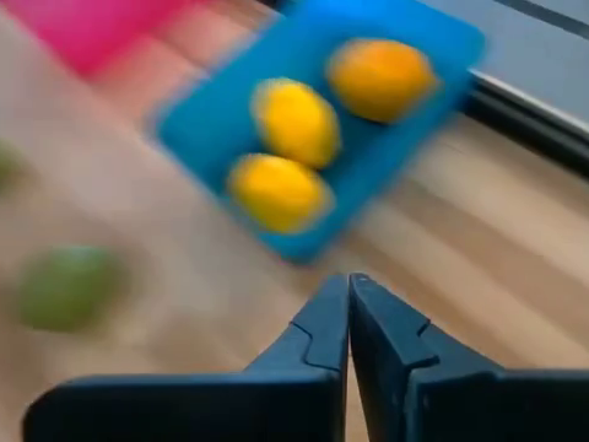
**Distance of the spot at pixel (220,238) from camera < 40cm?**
Yes

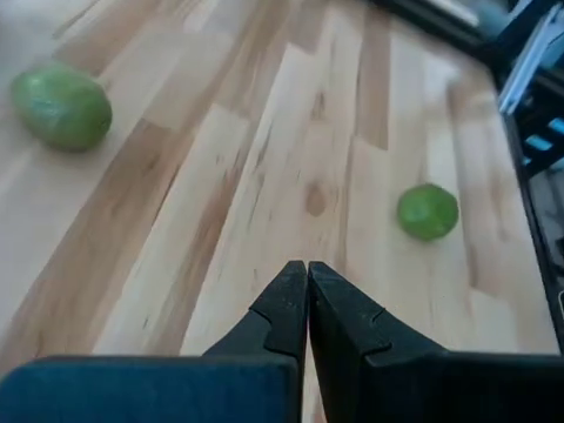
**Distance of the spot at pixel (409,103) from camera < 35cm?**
No

